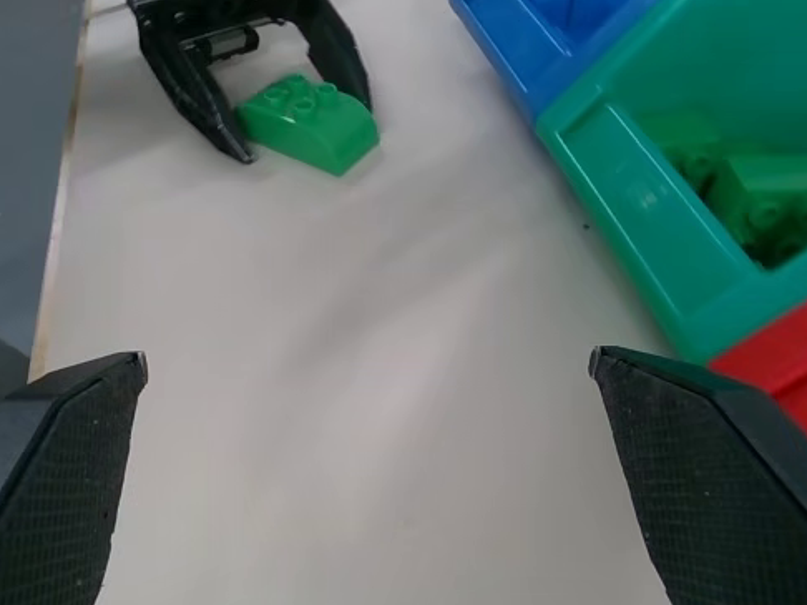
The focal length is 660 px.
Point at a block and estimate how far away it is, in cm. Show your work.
Position in the image: (301, 118)
Edges: (252, 97), (374, 146)
Size in pixels = √((374 - 252)² + (146 - 97)²) = 131 px
Real size ≈ 5.7 cm
Distance from the camera = focal length × real size / size in pixels = 660 × 5.7 / 131 = 28.7 cm
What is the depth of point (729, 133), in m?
0.25
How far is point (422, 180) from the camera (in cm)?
27.6
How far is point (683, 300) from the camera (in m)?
0.19
